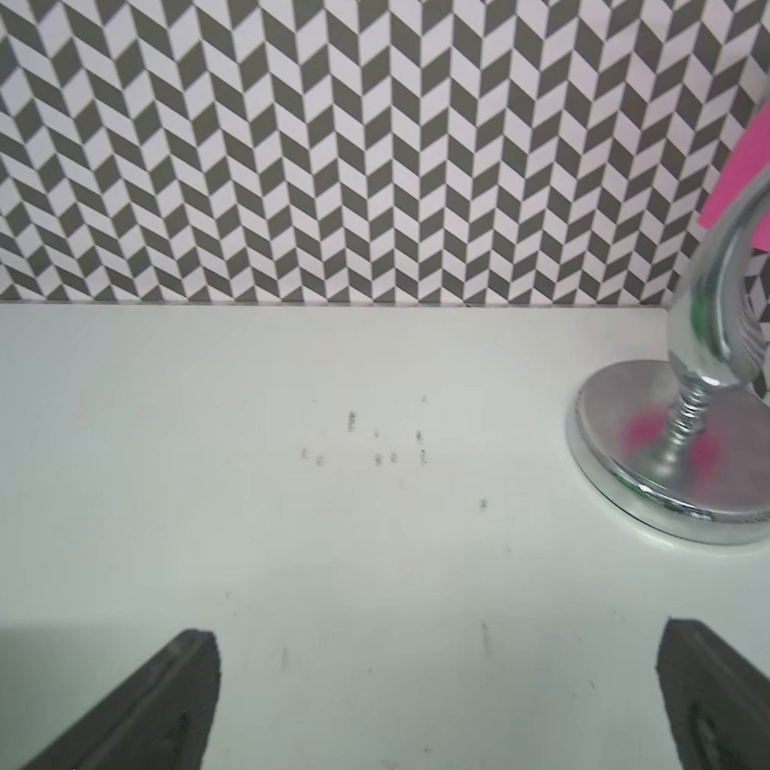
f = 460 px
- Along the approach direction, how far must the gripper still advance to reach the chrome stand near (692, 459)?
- 18.4 cm.
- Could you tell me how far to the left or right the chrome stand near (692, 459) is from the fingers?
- Right 18.1 cm.
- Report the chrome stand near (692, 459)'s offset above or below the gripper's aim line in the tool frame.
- Down 9.0 cm.
